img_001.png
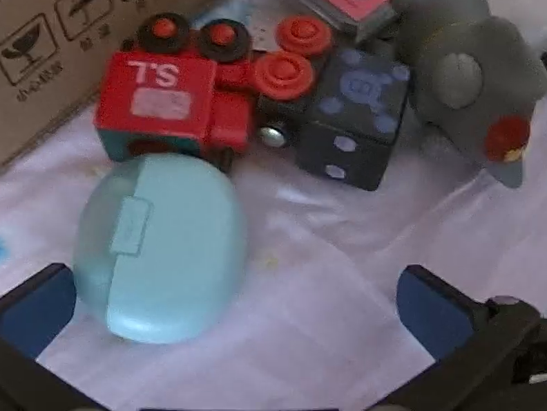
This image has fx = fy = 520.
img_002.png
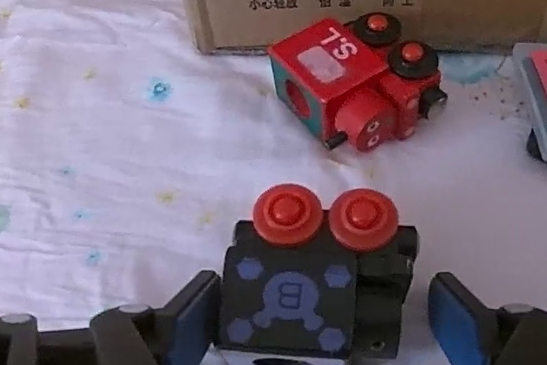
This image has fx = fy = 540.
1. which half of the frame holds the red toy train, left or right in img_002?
right
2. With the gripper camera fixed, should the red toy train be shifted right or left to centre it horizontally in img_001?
right
